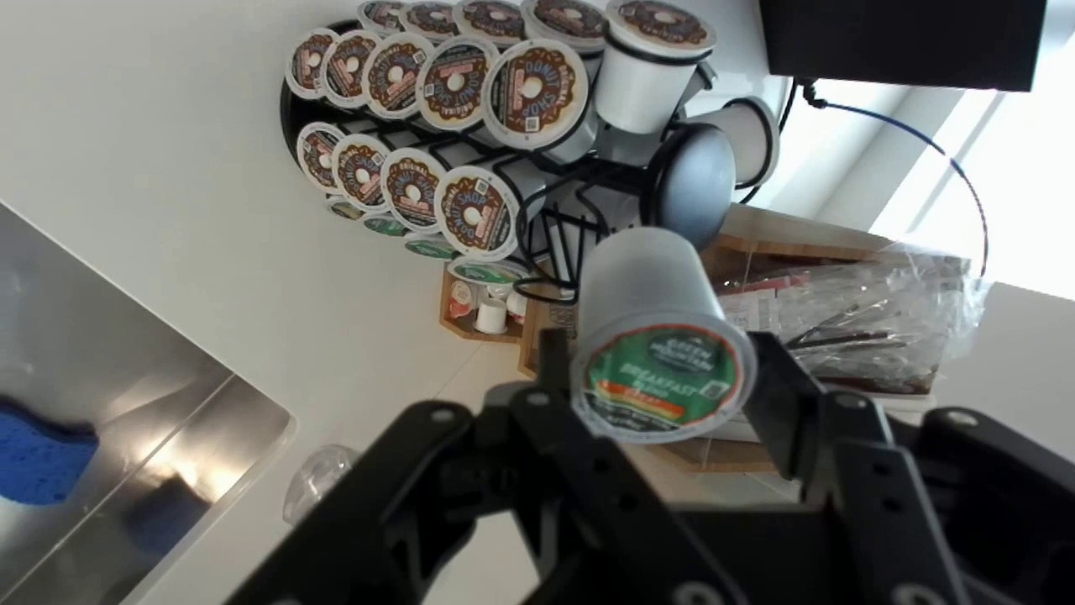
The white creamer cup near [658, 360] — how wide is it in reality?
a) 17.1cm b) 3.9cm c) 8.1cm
b

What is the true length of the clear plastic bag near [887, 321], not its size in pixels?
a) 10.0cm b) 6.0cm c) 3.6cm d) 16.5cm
d

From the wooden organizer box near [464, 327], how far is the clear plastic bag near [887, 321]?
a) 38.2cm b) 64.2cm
a

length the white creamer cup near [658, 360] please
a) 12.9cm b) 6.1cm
b

